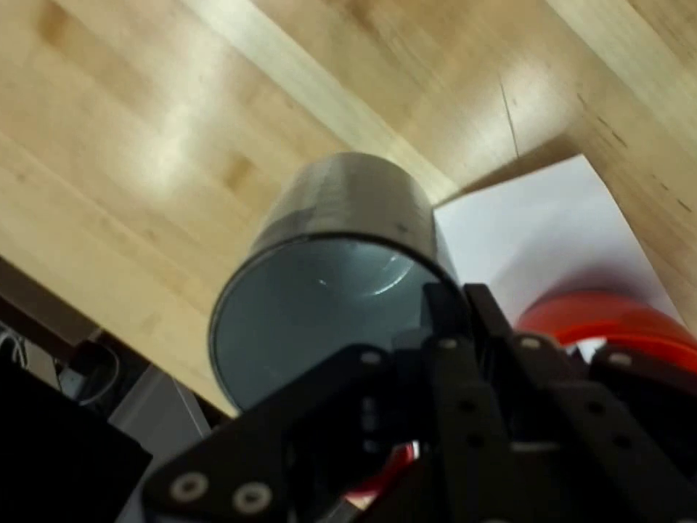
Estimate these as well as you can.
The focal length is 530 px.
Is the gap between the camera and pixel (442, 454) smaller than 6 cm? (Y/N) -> N
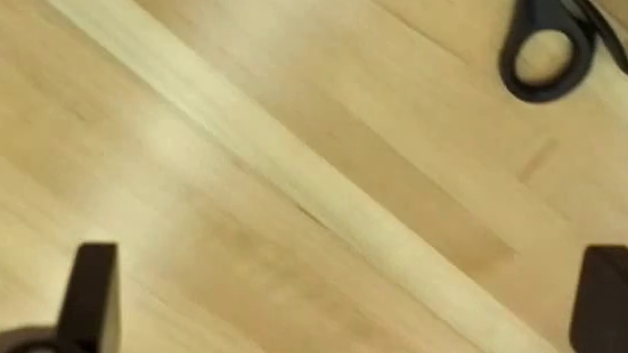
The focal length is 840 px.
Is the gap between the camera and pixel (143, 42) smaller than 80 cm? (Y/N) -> Y
